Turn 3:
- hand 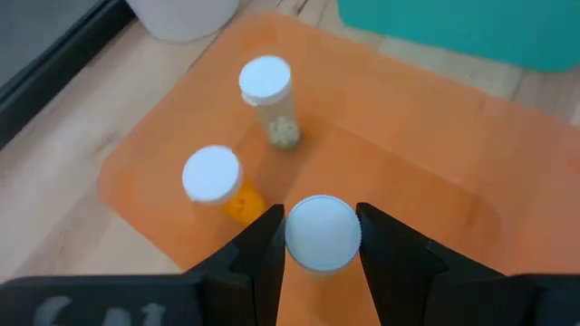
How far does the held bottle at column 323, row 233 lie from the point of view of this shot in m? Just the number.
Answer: 0.094
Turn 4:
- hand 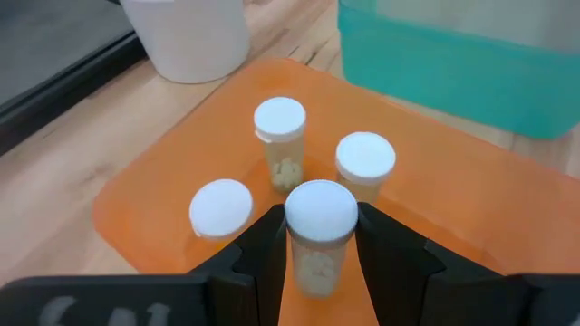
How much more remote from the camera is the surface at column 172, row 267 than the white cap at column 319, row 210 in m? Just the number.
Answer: 0.067
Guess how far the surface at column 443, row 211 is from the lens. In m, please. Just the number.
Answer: 0.183
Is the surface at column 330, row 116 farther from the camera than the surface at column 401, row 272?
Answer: Yes
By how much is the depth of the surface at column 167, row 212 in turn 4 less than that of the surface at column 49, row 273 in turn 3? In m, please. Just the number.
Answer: 0.039
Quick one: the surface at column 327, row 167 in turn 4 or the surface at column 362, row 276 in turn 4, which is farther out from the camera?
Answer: surface at column 327, row 167 in turn 4
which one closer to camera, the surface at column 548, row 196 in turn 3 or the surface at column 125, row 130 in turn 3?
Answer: surface at column 548, row 196 in turn 3
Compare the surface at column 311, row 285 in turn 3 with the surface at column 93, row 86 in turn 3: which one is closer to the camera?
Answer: surface at column 311, row 285 in turn 3
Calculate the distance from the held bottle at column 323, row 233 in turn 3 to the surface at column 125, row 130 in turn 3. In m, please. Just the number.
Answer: 0.201
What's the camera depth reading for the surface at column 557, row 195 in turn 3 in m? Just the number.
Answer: 0.165
